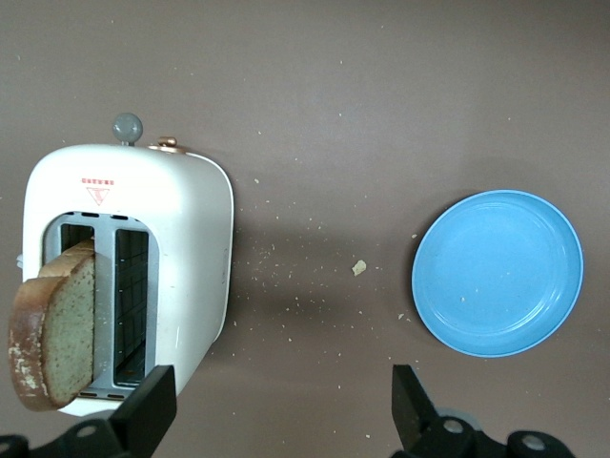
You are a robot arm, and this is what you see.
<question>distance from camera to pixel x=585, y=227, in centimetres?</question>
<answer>44.0 centimetres</answer>
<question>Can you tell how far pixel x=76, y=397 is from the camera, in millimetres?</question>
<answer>272 millimetres</answer>
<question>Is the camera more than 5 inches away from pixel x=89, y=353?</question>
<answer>yes</answer>
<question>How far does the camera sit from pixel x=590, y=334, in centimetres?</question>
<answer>46.0 centimetres</answer>
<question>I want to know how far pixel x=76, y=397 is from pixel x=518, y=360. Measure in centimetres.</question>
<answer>48.0 centimetres</answer>
